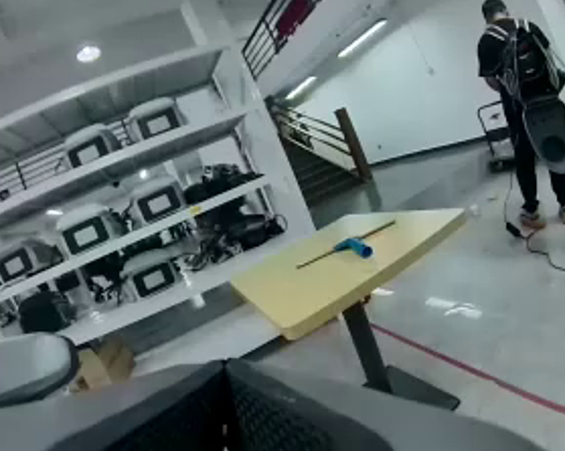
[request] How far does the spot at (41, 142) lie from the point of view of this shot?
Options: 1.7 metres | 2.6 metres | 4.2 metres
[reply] 1.7 metres
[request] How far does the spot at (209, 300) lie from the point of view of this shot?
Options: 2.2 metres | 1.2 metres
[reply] 2.2 metres
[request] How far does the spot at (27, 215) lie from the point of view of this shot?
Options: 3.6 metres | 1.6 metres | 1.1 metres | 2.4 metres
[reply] 1.6 metres
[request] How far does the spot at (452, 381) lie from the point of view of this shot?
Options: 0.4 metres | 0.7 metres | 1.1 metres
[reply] 1.1 metres
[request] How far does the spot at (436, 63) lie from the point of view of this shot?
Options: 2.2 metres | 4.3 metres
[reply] 4.3 metres
